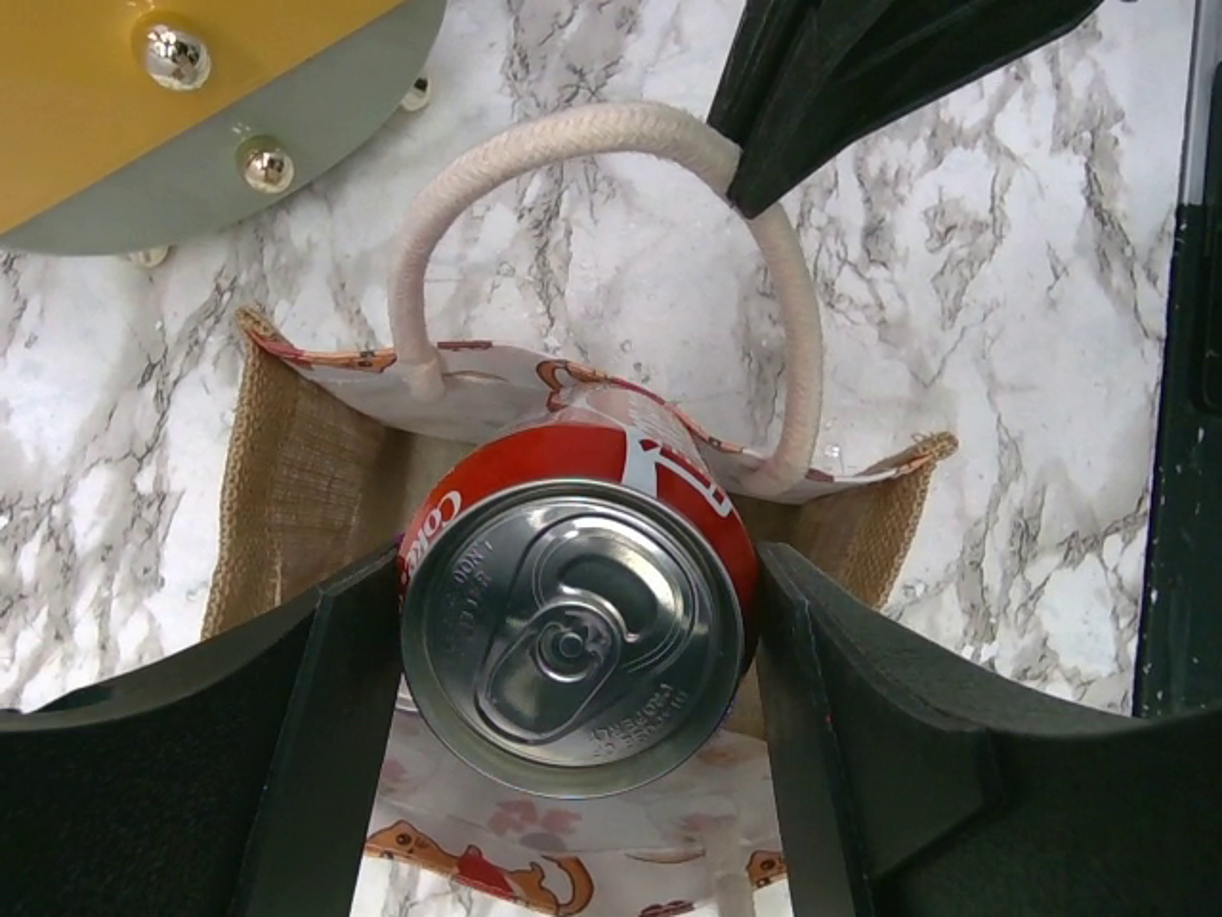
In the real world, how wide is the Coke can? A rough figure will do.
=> 6 cm
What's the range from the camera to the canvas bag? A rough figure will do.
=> 28 cm
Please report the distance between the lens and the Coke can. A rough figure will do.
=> 11 cm
